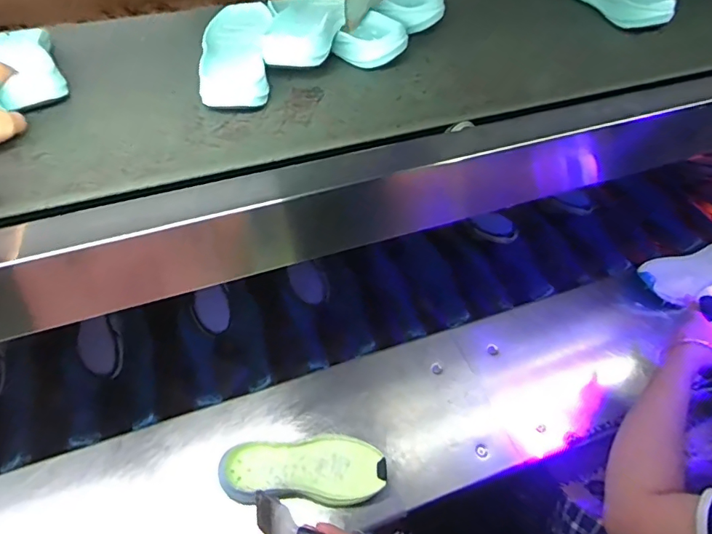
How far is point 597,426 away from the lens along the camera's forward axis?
0.775 m

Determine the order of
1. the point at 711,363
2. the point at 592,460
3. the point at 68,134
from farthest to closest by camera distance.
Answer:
1. the point at 592,460
2. the point at 711,363
3. the point at 68,134

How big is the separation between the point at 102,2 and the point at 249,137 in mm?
325

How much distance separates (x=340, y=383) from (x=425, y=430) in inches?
5.97

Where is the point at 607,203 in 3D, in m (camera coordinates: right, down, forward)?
(0.653, -0.165, 1.268)

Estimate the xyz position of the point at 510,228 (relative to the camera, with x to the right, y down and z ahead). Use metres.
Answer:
(0.303, -0.076, 0.948)

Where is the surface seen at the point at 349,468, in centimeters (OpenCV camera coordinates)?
(-1.0, 28.4, 66.3)

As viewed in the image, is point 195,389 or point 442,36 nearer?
point 442,36

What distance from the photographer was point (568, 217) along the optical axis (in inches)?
40.63

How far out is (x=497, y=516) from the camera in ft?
3.186

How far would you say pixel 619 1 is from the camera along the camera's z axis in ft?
2.203

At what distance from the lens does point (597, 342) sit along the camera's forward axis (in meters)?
0.983

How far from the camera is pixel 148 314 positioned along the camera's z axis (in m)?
0.837

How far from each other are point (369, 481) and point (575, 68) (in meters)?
0.597

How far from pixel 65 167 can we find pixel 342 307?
557 millimetres

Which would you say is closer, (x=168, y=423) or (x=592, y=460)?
(x=168, y=423)

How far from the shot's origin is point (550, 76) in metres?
0.583

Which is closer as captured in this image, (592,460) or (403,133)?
(403,133)

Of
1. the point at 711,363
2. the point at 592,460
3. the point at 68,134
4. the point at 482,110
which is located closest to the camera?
the point at 68,134

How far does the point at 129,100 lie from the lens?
0.493 m

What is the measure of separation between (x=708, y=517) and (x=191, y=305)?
2.545 feet

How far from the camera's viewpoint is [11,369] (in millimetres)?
792

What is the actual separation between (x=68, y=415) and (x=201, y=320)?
282mm
